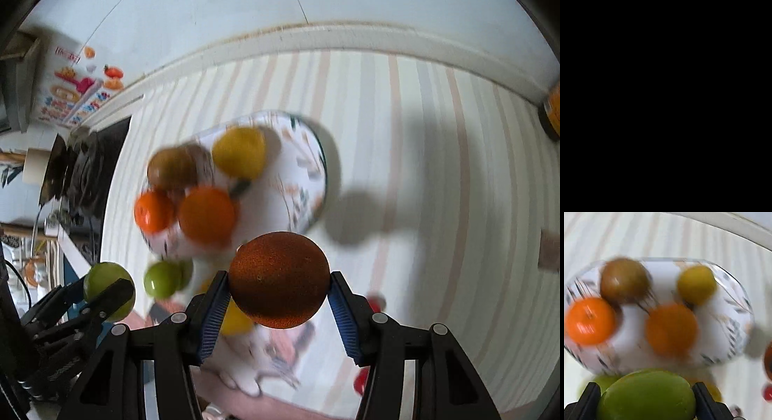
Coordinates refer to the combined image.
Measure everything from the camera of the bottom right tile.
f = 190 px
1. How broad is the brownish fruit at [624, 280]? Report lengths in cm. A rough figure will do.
6
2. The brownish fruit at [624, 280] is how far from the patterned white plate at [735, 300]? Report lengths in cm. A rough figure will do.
18
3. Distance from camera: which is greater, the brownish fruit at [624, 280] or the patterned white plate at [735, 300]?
patterned white plate
